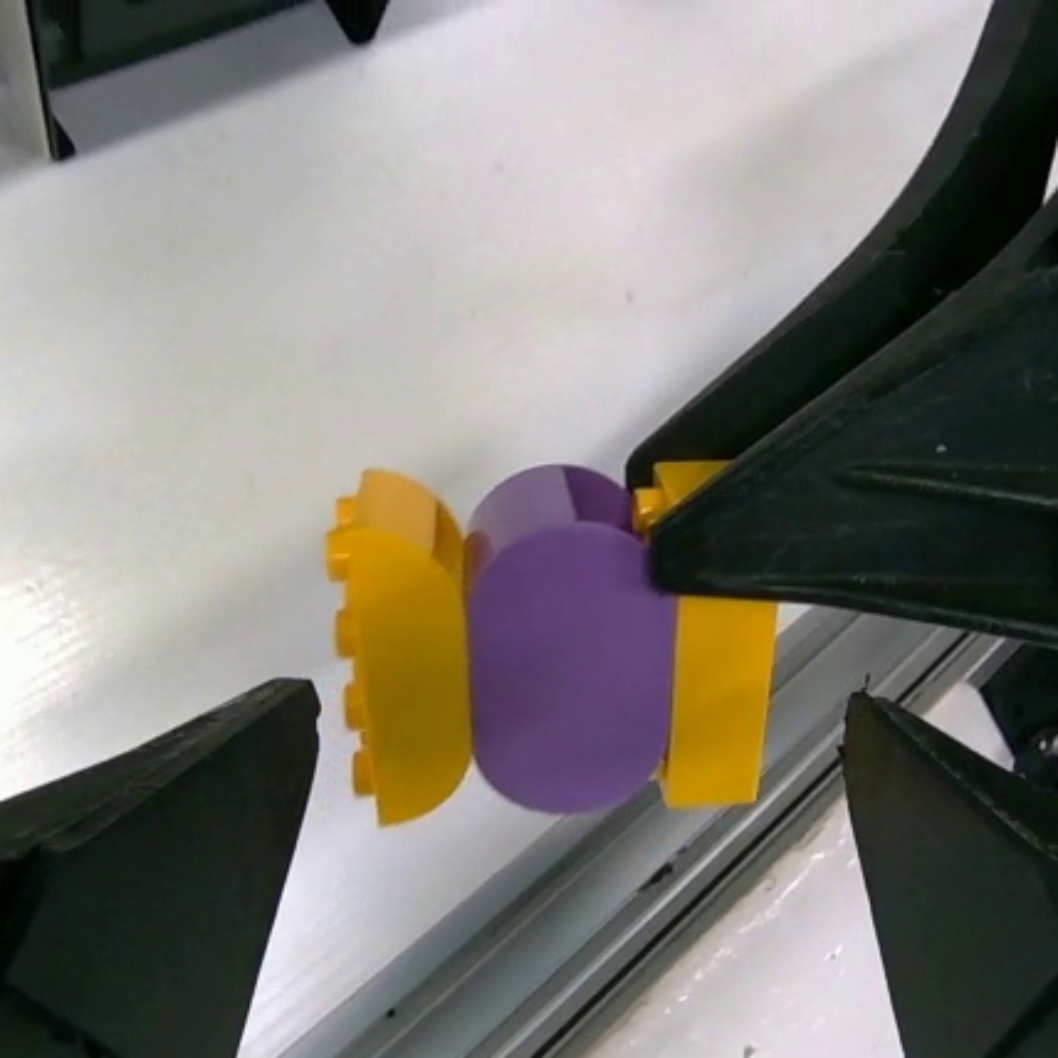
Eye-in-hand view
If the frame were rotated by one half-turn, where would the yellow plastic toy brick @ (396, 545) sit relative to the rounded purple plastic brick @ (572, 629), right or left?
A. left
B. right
B

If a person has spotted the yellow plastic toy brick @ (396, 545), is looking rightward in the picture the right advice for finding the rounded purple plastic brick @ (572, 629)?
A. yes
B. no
A

